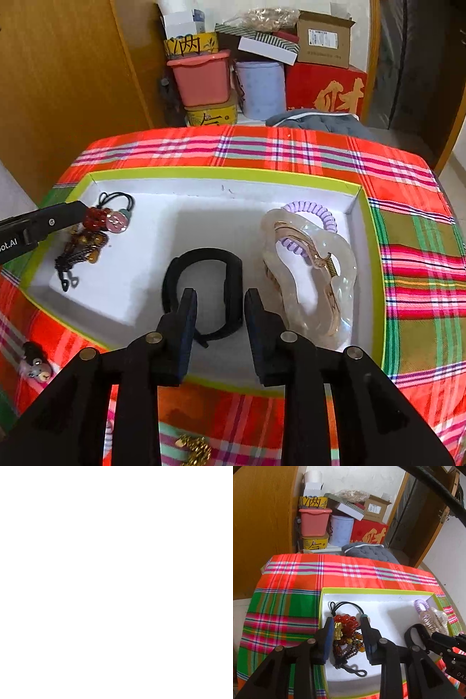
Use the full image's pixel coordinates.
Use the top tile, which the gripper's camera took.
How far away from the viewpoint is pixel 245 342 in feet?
0.418

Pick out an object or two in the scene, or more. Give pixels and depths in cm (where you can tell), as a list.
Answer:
- plaid cloth (428, 251)
- black band (203, 287)
- purple coil tie (314, 212)
- white tray (221, 172): 18.3 cm

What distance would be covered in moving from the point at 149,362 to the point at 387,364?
0.496 ft

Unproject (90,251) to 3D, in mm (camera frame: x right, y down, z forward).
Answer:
(-130, 16, 171)

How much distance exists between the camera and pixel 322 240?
0.125 m

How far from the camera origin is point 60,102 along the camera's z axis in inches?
16.93

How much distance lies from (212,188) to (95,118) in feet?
1.965

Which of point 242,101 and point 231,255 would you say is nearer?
point 231,255

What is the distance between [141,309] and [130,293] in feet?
0.055

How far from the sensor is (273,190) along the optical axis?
0.598 feet

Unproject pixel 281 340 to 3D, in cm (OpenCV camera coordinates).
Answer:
(1.9, 4.0, 7.3)

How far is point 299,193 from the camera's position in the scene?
0.582 ft

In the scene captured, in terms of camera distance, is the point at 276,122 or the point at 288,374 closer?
the point at 288,374

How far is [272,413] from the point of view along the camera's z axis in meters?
0.100

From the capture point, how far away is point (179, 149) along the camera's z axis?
0.261 meters

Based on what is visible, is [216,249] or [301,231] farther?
[216,249]

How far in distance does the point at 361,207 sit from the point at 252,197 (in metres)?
0.093

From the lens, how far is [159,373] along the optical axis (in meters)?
0.061
